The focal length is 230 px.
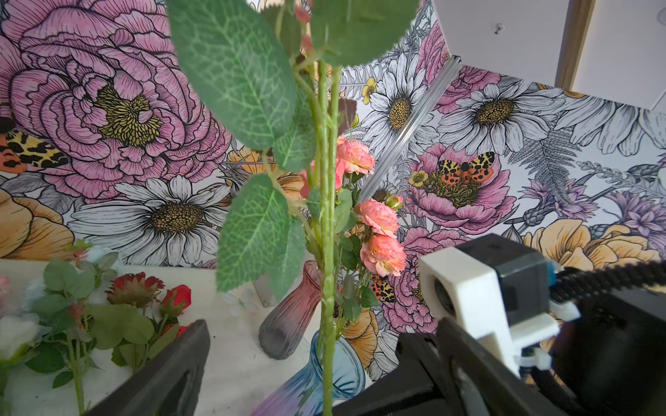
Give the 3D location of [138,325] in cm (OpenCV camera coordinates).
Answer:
(-31.3, 19.4, 39.0)

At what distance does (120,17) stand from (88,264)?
0.389m

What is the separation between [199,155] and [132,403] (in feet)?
1.730

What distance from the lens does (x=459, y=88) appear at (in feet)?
2.593

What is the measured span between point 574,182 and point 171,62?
903 mm

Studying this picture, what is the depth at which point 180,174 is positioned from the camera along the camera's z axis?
512 mm

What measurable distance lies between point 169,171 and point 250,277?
0.506m

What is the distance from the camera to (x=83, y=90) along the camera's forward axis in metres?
0.360

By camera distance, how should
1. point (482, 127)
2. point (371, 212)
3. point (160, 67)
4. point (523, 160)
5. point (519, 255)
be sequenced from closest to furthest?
1. point (519, 255)
2. point (371, 212)
3. point (160, 67)
4. point (523, 160)
5. point (482, 127)

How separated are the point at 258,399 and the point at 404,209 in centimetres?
64.2

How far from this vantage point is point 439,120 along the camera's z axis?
809 millimetres

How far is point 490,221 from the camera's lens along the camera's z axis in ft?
2.147

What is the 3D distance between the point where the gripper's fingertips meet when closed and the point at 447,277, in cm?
6.0

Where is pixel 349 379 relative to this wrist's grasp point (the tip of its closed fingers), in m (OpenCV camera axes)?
(0.037, 0.211, 0.271)

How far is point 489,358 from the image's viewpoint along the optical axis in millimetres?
71

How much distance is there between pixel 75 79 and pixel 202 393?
20.45 inches

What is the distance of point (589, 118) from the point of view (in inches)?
22.53

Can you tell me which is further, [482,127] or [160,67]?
[482,127]

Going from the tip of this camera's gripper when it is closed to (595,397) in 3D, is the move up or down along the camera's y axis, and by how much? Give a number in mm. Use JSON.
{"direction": "down", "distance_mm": 48}

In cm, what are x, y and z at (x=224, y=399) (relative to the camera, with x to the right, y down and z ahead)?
(-18.5, 33.9, 42.5)

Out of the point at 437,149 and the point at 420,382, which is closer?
the point at 420,382

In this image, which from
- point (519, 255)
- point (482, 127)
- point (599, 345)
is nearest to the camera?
point (519, 255)

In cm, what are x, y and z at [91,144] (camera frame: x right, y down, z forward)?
(-40.2, -9.2, 40.0)

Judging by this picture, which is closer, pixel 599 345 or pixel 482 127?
pixel 599 345

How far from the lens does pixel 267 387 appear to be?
49.1 cm

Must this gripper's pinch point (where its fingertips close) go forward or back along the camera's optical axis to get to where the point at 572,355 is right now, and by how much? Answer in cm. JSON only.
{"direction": "forward", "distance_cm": 4.1}

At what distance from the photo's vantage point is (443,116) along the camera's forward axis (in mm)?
804
